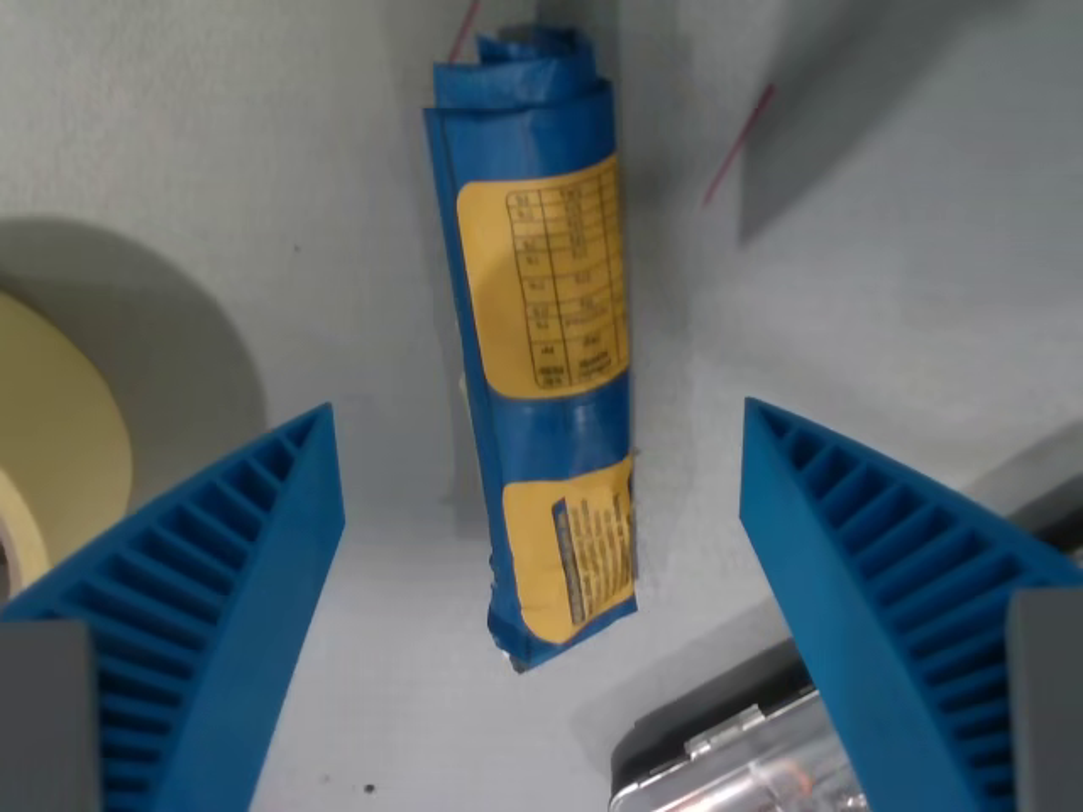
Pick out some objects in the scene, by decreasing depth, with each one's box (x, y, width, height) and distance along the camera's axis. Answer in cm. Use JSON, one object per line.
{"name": "clear plastic case", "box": [609, 692, 261, 120], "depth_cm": 29.3}
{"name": "masking tape roll", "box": [0, 293, 132, 302], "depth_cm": 23.5}
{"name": "blue wrapped package", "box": [425, 27, 211, 641], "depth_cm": 20.2}

